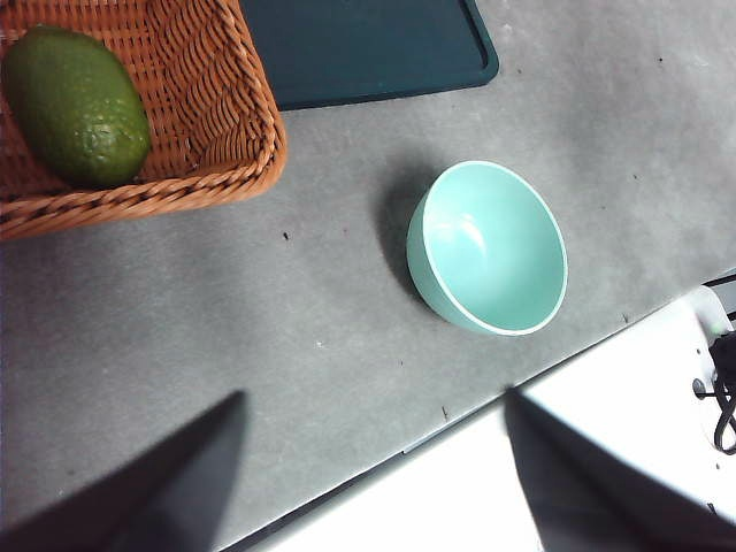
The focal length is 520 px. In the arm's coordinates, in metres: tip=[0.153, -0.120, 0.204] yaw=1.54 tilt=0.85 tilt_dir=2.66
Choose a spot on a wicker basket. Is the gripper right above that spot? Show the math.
Wicker basket: pixel (188, 54)
Going straight down, the gripper lands at: (222, 450)
Error right in the image ≈ -0.051 m
Error up in the image ≈ 0.213 m
Image right, in the arm's axes = (cos(yaw), sin(yaw)) = (cos(1.54), sin(1.54)) = (0.031, 1.000)
Image up, in the arm's axes = (-sin(yaw), cos(yaw)) = (-1.000, 0.031)
Move = error right × image right + error up × image up = -0.051 × (0.031, 1.000) + 0.213 × (-1.000, 0.031) = (-0.215, -0.044) m
New position = tip + move = (0.153, -0.120) + (-0.215, -0.044) = (-0.062, -0.164) m
Distance to move = √((-0.215)² + (-0.044)²) = 0.219 m
Lined up (within 0.02 m)? 0.219 ≥ 0.02, so no
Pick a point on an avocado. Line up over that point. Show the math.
Avocado: pixel (75, 102)
Going straight down, the gripper lands at: (222, 450)
Error right in the image ≈ -0.093 m
Error up in the image ≈ 0.140 m
Image right, in the arm's axes = (cos(yaw), sin(yaw)) = (cos(1.54), sin(1.54)) = (0.031, 1.000)
Image up, in the arm's axes = (-sin(yaw), cos(yaw)) = (-1.000, 0.031)
Move = error right × image right + error up × image up = -0.093 × (0.031, 1.000) + 0.140 × (-1.000, 0.031) = (-0.143, -0.089) m
New position = tip + move = (0.153, -0.120) + (-0.143, -0.089) = (0.010, -0.209) m
Distance to move = √((-0.143)² + (-0.089)²) = 0.168 m
Already lined up (within 0.02 m)? 0.168 ≥ 0.02, so no
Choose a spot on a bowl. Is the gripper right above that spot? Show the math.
Bowl: pixel (487, 255)
Going straight down, the gripper lands at: (222, 450)
Error right in the image ≈ 0.182 m
Error up in the image ≈ 0.146 m
Image right, in the arm's axes = (cos(yaw), sin(yaw)) = (cos(1.54), sin(1.54)) = (0.031, 1.000)
Image up, in the arm's axes = (-sin(yaw), cos(yaw)) = (-1.000, 0.031)
Move = error right × image right + error up × image up = 0.182 × (0.031, 1.000) + 0.146 × (-1.000, 0.031) = (-0.140, 0.187) m
New position = tip + move = (0.153, -0.120) + (-0.140, 0.187) = (0.013, 0.067) m
Distance to move = √((-0.140)² + 0.187²) = 0.234 m
Lined up (within 0.02 m)? 0.234 ≥ 0.02, so no
